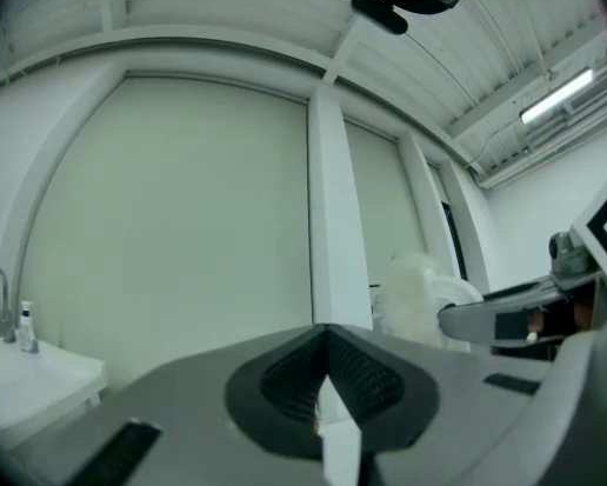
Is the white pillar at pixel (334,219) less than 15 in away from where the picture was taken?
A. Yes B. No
B.

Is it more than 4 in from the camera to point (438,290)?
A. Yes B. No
A.

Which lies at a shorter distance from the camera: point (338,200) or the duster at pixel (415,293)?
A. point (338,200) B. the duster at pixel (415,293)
B.

